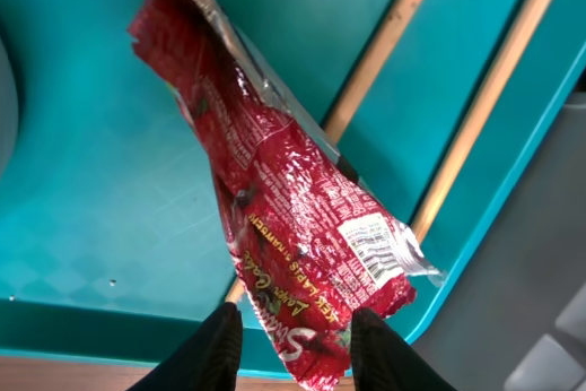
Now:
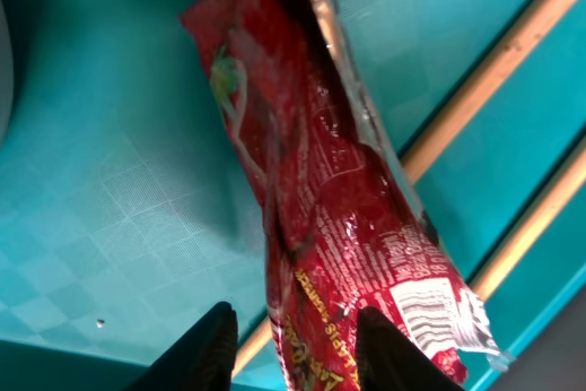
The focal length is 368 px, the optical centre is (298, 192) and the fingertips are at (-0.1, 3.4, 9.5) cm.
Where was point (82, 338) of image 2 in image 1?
[101, 297]
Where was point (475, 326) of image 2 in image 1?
[412, 251]
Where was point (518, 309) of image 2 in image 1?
[454, 232]
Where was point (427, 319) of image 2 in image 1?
[374, 250]
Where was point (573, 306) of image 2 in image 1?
[500, 226]
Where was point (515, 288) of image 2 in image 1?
[450, 216]
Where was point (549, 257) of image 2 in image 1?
[472, 185]
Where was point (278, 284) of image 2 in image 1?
[232, 224]
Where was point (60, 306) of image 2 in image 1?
[80, 272]
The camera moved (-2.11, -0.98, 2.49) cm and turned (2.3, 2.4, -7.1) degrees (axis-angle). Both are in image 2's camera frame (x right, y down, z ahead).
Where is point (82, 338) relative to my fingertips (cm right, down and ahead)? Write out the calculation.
Same point in image 1: (101, 297)
Lens distortion: small
Corrected for the turn = (101, 297) rotated by (-2.3, -2.4, 7.1) degrees = (65, 289)
Parallax in y = 289 - 338 = -49 px
Pixels from centre = 289 - 192 = 97 px
Depth = (focal length * move down - pixels from centre * move ahead) / parallax = (368 * (-0.98) - 97 * 2.49) / (-49) = (-360.64 - 241.53) / (-49) = -602.17 / (-49) = 12.3 cm
Right of the camera = (x - centre x) * depth / focal length = (82 - 298) * 12.3 / 368 = -7.2 cm
Down from the camera = (y - centre y) * depth / focal length = (338 - 192) * 12.3 / 368 = 4.9 cm
From the fingertips = (right, down, depth) - fingertips = (-7.2, 4.9, 12.3) - (-0.1, 3.4, 9.5) = (-7.1, 1.5, 2.8) cm
If I closed now, would that point be between the fingertips? no
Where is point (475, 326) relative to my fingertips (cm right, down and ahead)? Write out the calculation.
Same point in image 1: (412, 251)
Lens distortion: small
Corrected for the turn = (412, 251) rotated by (-2.3, -2.4, 7.1) degrees = (387, 278)
Parallax in x = 387 - 475 = -88 px
Pixels from centre = 387 - 298 = 89 px
Depth = (focal length * move right - pixels from centre * move ahead) / parallax = (368 * (-2.11) - 89 * 2.49) / (-88) = (-776.48 - 221.61) / (-88) = -998.09 / (-88) = 11.3 cm
Right of the camera = (x - centre x) * depth / focal length = (475 - 298) * 11.3 / 368 = 5.4 cm
Down from the camera = (y - centre y) * depth / focal length = (326 - 192) * 11.3 / 368 = 4.1 cm
From the fingertips = (right, down, depth) - fingertips = (5.4, 4.1, 11.3) - (-0.1, 3.4, 9.5) = (5.5, 0.7, 1.8) cm
If I closed now, would that point be between the fingertips? no
